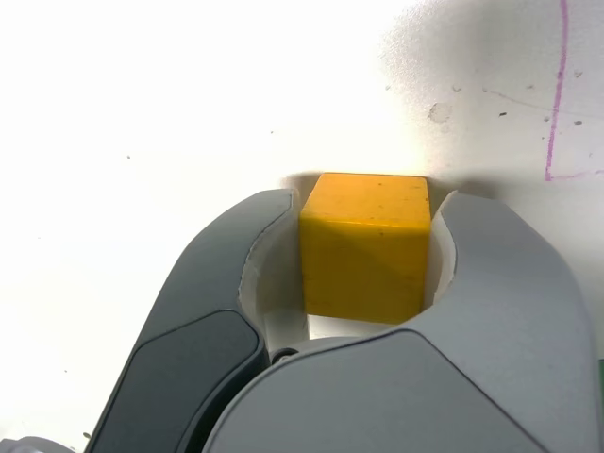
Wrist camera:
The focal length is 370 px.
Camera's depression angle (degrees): 58
